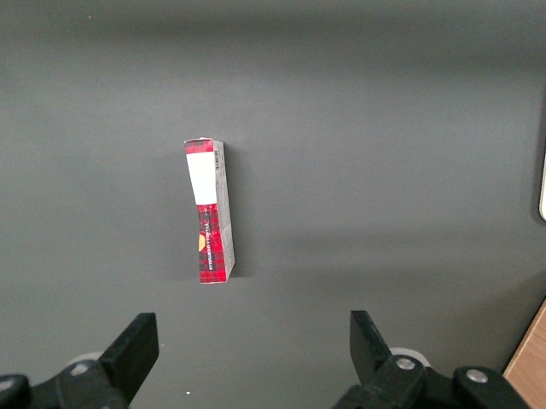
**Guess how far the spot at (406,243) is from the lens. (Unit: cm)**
55.7

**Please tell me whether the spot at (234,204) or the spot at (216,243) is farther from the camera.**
spot at (234,204)

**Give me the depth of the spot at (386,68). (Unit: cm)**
50.6

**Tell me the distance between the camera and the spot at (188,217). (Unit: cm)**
55.0

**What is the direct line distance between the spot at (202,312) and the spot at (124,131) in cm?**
32.9

